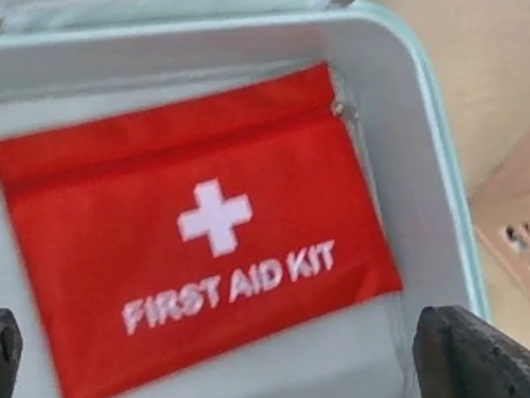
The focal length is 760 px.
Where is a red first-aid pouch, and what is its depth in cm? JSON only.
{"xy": [191, 206], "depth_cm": 38.9}
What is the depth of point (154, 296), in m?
0.375
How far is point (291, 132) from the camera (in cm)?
41.1
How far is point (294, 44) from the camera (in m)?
0.403
